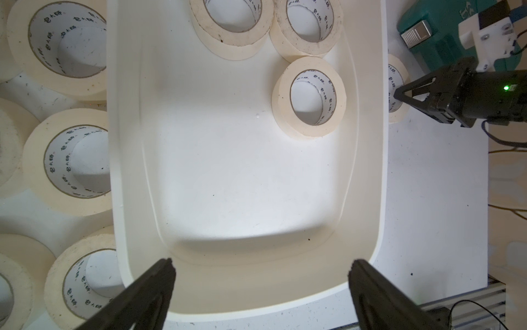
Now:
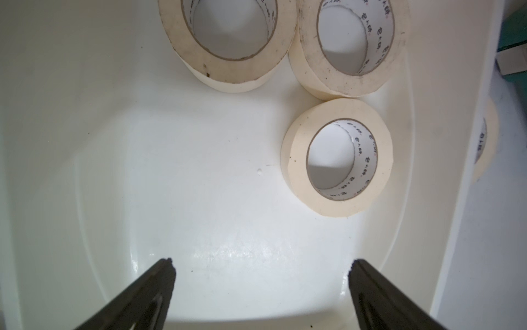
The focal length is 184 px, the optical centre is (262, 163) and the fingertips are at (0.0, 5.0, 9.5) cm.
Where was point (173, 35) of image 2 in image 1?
[198, 16]
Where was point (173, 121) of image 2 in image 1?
[195, 80]
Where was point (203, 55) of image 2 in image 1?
[218, 28]
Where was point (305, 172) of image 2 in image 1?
[290, 106]
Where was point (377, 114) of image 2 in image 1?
[331, 67]
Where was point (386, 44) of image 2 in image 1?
[330, 24]
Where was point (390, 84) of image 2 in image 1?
[337, 51]
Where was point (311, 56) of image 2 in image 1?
[285, 30]
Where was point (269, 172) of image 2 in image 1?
[264, 116]
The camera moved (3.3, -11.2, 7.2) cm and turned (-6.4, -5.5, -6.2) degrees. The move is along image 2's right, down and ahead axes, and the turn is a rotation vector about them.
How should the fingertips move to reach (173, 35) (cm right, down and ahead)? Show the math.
Match in image 1: (198, 16)
Lens distortion: small
Without the rotation = (198, 16) rotated by (6.4, 5.5, 6.2) degrees = (230, -22)
Shift in x = 230 − 173 = 57 px
Pixels from centre = 230 − 262 = -32 px
Depth = (focal length × move right − pixels from centre × move ahead) / shift = (184 × 3.3 − (-32) × 7.2) / 57 = (607.2 − (-230.4)) / 57 = 837.6 / 57 = 14.7 cm
Right of the camera ≈ -7.1 cm
Down from the camera ≈ -9.6 cm
From the fingertips = (right, down, depth) − fingertips = (-7.1, -9.6, 14.7) − (0.0, 5.0, 9.5) = (-7.1, -14.6, 5.2) cm
Would closing now pinch that exact spot? no
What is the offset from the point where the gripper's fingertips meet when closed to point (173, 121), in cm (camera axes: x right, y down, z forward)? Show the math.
Match in image 1: (195, 80)
Lens distortion: small, but non-square pixels can throw off triangulation
Depth ≈ 19.3 cm
Right of the camera ≈ -9.3 cm
Down from the camera ≈ -4.2 cm
From the fingertips = (right, down, depth) − fingertips = (-9.3, -4.2, 19.3) − (0.0, 5.0, 9.5) = (-9.3, -9.2, 9.8) cm
Would closing now pinch that exact spot? no
